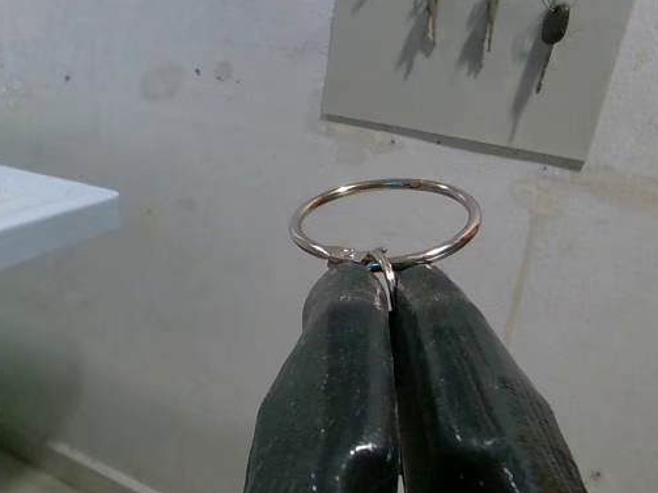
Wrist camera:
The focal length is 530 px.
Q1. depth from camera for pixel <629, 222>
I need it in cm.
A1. about 53 cm

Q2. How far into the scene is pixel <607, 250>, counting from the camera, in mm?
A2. about 550 mm

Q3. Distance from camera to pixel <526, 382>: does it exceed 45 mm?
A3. yes

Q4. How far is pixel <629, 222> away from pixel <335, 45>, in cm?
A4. about 37 cm

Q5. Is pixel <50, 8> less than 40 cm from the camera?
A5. no

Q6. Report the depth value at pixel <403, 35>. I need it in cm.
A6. about 57 cm

